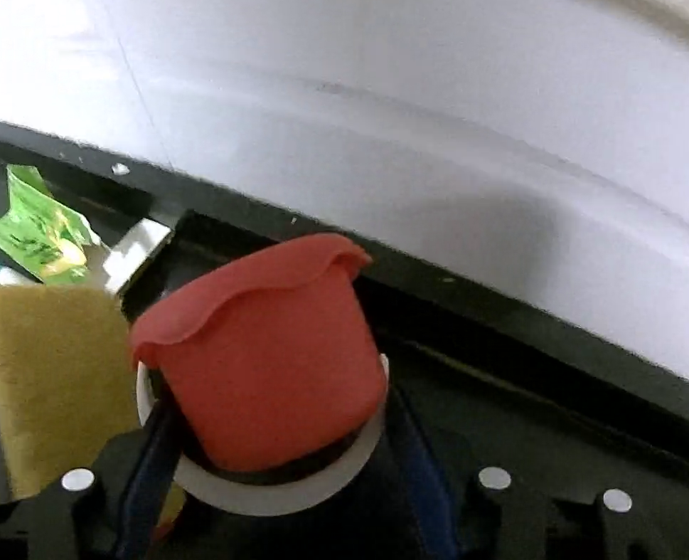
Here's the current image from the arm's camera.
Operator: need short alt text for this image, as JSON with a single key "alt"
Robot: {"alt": "Red cup-shaped object tilted over a white-rimmed round item, with a spongy pad and a green wrapper to the left"}
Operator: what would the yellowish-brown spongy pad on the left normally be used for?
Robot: scrubbing or cleaning
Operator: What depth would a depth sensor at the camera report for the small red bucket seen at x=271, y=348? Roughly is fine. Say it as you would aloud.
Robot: Ninety-seven millimetres.
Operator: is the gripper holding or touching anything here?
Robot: maybe the white-rimmed item; contact unclear
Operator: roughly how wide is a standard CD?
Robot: A standard CD is about 12 cm across.
